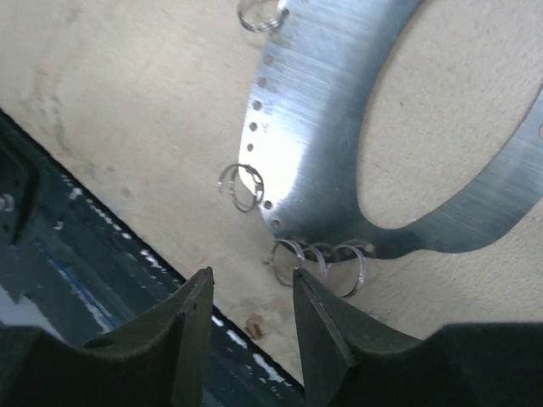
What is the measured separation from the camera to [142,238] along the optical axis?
22.1 centimetres

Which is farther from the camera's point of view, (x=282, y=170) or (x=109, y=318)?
(x=109, y=318)

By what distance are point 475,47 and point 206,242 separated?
14.6cm

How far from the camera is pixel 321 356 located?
0.279 feet

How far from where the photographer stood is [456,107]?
13.7cm

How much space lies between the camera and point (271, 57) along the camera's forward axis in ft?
0.55

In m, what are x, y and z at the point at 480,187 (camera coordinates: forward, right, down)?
(0.136, 0.076, -0.006)

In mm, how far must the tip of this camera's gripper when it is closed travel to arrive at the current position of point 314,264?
35

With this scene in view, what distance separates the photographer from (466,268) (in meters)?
0.14

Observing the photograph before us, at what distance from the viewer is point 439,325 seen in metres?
0.15

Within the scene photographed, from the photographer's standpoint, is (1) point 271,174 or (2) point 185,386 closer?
(2) point 185,386

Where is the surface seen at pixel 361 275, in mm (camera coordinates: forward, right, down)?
(160, 39, 31)

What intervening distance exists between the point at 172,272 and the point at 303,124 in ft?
0.38

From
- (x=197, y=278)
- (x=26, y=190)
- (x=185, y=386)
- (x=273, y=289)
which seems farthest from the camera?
(x=26, y=190)

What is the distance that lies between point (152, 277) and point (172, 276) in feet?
0.05

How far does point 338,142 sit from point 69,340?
9.40 inches

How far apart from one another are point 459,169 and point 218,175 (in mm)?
109

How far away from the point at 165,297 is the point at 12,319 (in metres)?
0.18

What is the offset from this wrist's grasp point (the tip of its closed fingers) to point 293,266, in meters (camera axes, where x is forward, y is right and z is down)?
(0.027, 0.018, 0.002)

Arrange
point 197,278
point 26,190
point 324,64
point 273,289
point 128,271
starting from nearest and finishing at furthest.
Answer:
1. point 197,278
2. point 324,64
3. point 273,289
4. point 128,271
5. point 26,190

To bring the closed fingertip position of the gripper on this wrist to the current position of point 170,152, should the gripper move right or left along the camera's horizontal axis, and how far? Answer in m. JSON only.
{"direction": "left", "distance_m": 0.049}

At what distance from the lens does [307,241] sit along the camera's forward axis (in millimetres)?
170

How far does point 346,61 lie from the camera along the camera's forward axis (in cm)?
15.2

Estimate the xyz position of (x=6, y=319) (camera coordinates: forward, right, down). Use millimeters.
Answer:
(301, -226, 99)

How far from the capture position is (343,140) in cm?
15.7

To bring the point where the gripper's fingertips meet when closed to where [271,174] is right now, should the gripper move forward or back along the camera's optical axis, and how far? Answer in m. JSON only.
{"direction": "forward", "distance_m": 0.027}

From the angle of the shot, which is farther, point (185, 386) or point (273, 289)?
point (273, 289)
